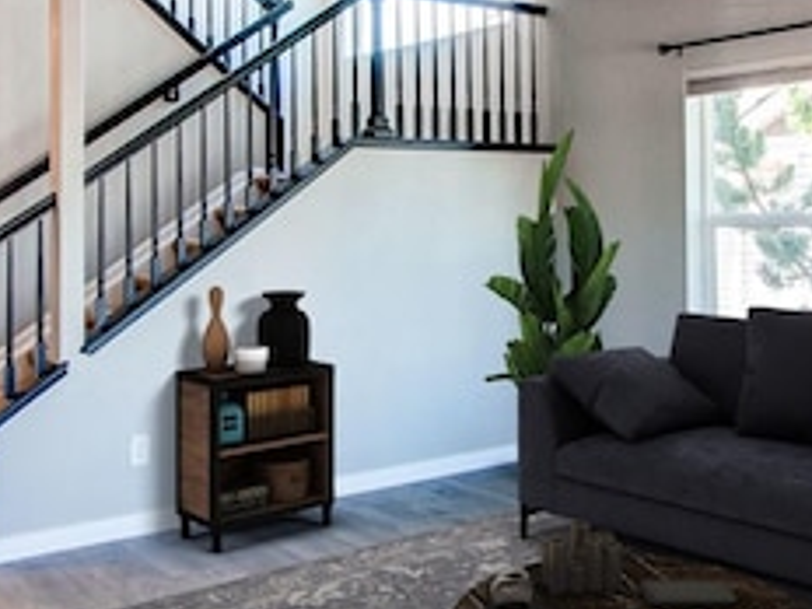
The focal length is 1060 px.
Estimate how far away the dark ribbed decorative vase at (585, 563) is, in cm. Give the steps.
Endpoints: (540, 558), (622, 558)
Real size: about 22.0 cm
Size in the image = 622 - 540 = 82 px
Depth = focal length * real size / size in the image = 1060 * 22.0 / 82 = 284.4 cm
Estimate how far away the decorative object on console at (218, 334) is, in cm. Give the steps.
Endpoints: (214, 285), (217, 373)
Real size: about 39.5 cm
Size in the image = sqrt((217 - 214)^2 + (373 - 285)^2) = 88 px
Depth = focal length * real size / size in the image = 1060 * 39.5 / 88 = 475.8 cm
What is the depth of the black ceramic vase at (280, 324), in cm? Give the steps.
Endpoints: (283, 289), (283, 368)
Real size: about 37.4 cm
Size in the image = 368 - 289 = 79 px
Depth = focal length * real size / size in the image = 1060 * 37.4 / 79 = 501.8 cm
